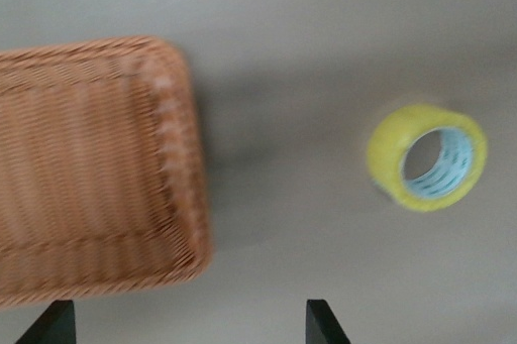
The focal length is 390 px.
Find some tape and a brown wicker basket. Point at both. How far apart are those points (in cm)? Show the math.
Tape: at (456, 170), depth ≈ 42.4 cm
Brown wicker basket: at (47, 172), depth ≈ 41.1 cm
Difference across the image ≈ 44.0 cm
Depth difference = 42.4 - 41.1 = 1.3 cm
Distance = sqrt(difference across the image^2 + depth difference^2) = sqrt(44.0^2 + 1.3^2) = 44.0 cm
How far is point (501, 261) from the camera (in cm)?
51.0
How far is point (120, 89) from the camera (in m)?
0.389
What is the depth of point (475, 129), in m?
0.395
